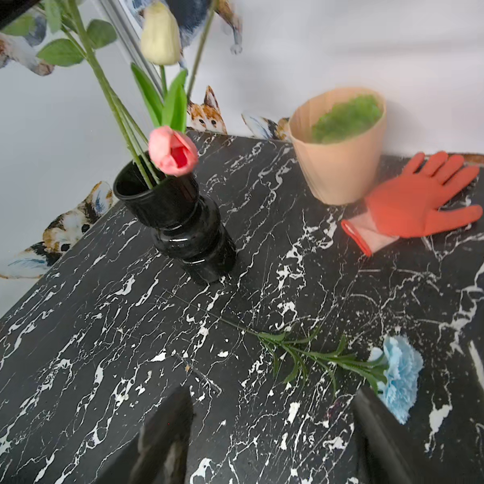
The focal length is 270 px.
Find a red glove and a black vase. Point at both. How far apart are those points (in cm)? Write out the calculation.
Red glove: pixel (403, 212), depth ≈ 37.9 cm
Black vase: pixel (182, 217), depth ≈ 34.5 cm
Offset across the image ≈ 29.7 cm
Depth offset = 37.9 − 34.5 = 3.4 cm
Straight-line distance = √(offset across the image² + depth offset²) = √(29.7² + 3.4²) = 29.9 cm
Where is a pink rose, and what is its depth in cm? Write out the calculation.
Pixel: (172, 148)
Edges: (163, 172), (180, 132)
Size in pixels = √((180 − 163)² + (172 − 132)²) = 43 px
Real size ≈ 3.0 cm
Depth = focal length × real size ÷ size in pixels = 270 × 3.0 ÷ 43 = 18.8 cm
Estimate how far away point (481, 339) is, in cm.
28.7
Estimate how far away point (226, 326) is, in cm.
38.2
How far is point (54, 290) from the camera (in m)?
0.536
